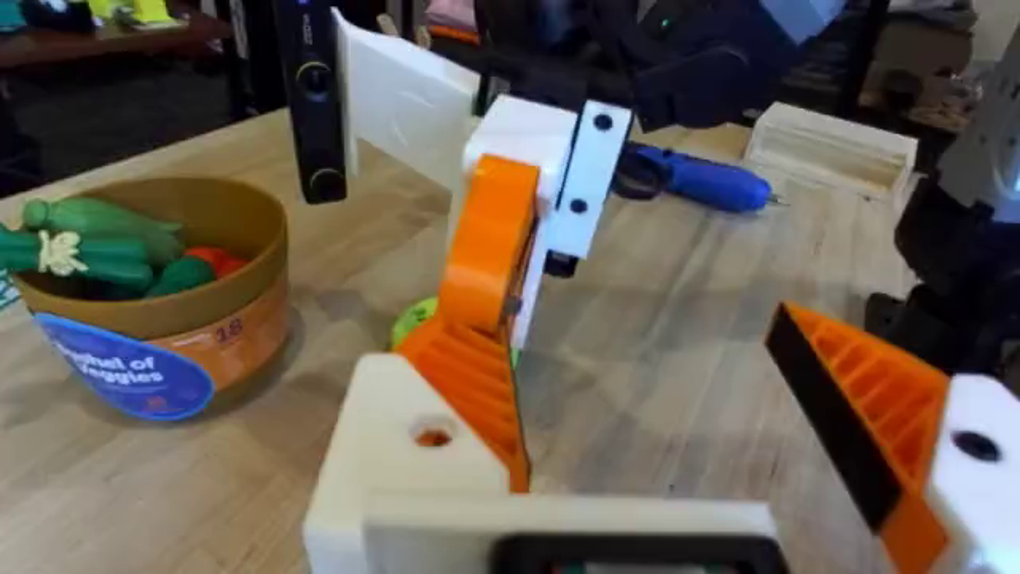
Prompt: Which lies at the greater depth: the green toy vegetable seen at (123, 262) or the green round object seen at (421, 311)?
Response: The green round object

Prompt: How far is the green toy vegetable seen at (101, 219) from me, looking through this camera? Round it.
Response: ~0.33 meters

